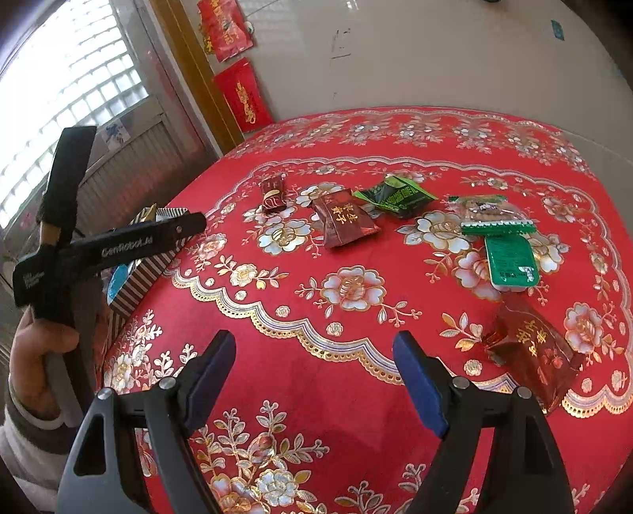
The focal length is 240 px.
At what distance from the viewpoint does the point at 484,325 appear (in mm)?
133

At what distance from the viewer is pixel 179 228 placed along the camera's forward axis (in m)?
0.163

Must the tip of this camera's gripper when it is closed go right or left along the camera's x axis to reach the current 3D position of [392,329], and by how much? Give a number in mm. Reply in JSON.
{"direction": "right", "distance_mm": 52}

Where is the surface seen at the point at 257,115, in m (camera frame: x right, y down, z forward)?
(-0.185, -0.498, 0.673)

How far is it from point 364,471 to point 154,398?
4.62 inches

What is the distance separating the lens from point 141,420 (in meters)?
0.054

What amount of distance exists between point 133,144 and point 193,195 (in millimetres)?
361

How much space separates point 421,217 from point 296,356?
0.170m

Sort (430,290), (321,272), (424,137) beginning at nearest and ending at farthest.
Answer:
(430,290) < (321,272) < (424,137)

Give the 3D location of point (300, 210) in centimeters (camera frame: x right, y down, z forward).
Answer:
(-1.5, -6.7, 28.1)

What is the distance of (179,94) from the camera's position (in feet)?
1.861

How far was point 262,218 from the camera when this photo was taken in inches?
11.59

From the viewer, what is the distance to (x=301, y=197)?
0.300 metres

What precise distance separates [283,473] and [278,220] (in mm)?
253

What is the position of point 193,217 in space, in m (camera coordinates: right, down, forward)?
(-0.100, -0.041, 0.182)

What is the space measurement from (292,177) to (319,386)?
0.968 ft

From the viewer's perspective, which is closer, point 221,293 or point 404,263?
point 404,263

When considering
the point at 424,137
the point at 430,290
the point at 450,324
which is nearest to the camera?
the point at 450,324

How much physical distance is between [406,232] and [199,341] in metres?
0.214

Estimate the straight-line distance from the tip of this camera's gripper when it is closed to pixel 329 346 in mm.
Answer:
40

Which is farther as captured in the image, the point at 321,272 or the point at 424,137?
the point at 424,137

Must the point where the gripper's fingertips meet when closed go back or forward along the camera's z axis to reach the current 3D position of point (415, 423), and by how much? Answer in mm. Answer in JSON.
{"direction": "back", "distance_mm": 18}

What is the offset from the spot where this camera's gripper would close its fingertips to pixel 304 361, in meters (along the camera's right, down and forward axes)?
(-0.008, 0.030, 0.031)

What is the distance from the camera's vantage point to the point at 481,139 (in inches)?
11.28

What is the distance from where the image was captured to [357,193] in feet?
0.791

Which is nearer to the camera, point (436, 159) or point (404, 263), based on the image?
point (404, 263)

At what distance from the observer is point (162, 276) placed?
289 millimetres
